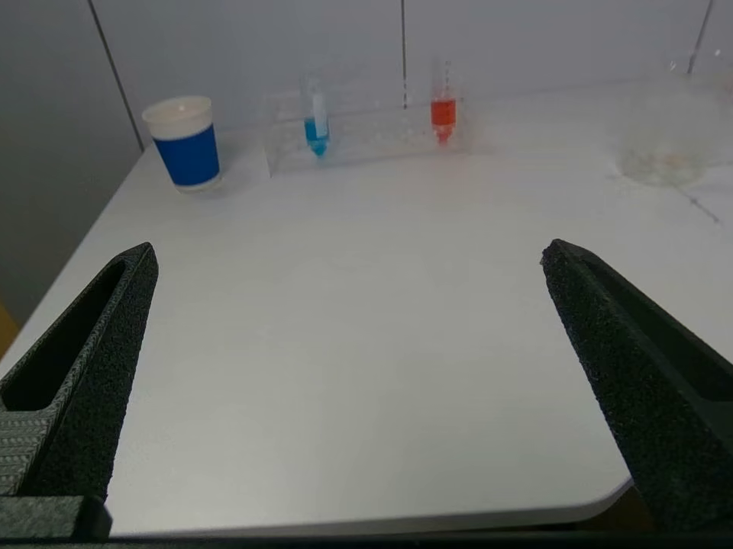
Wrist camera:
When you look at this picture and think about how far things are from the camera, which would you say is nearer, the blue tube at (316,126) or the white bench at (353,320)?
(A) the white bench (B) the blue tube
(A) the white bench
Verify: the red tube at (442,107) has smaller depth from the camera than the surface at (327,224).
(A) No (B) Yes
(A) No
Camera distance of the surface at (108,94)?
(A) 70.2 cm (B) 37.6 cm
(A) 70.2 cm
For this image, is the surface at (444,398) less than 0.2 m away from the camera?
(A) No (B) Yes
(A) No
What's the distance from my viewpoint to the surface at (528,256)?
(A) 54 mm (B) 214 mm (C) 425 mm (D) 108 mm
(C) 425 mm
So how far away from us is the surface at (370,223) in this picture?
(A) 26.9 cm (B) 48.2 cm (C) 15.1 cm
(B) 48.2 cm
